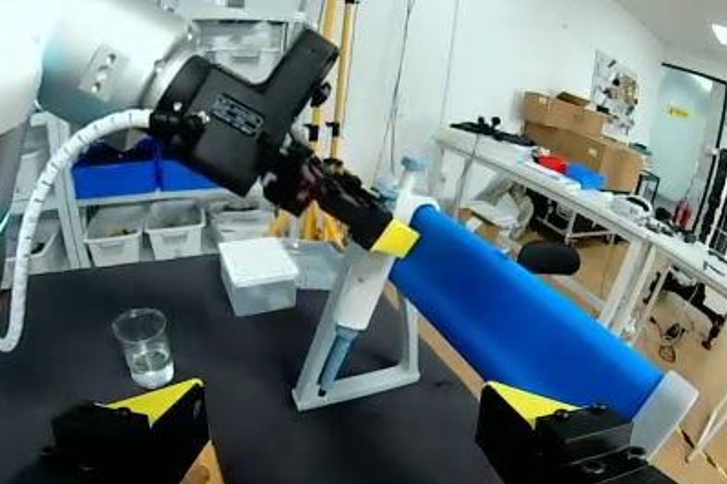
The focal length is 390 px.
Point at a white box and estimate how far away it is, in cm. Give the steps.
Pixel: (258, 273)
Endpoints: (222, 281), (297, 270)
Size in pixels = √((297 − 222)² + (281 − 270)²) = 76 px
True size ≈ 11.4 cm
Distance from the camera = focal length × true size / size in pixels = 390 × 11.4 / 76 = 58.5 cm
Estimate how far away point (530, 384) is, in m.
0.185
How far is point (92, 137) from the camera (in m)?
0.153
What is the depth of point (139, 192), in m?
1.583
